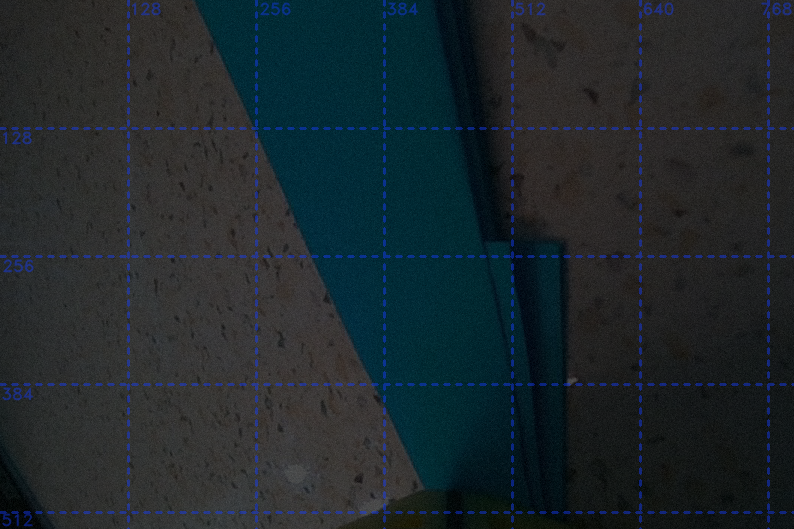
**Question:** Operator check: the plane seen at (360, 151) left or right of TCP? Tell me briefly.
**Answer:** Left, as far as I can tell.

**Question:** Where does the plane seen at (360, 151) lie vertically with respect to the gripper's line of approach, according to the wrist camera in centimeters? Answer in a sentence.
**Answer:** Move 5.4 centimeters up.

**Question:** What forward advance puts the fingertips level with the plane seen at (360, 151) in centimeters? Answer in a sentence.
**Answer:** I'd say 2.0 centimeters.

